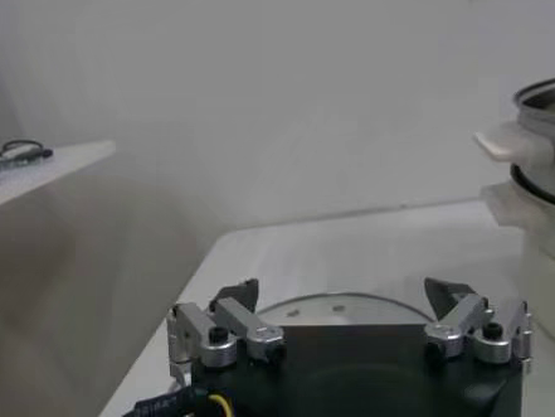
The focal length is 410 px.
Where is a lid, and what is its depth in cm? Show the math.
Pixel: (326, 308)
Edge pixels: (263, 308), (417, 308)
Size in the image = 417 - 263 = 154 px
Physical size ~ 18.4 cm
Distance from the camera = focal length * physical size / size in the image = 410 * 18.4 / 154 = 49.0 cm
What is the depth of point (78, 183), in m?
0.77
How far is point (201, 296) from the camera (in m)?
0.56
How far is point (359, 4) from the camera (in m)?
0.64
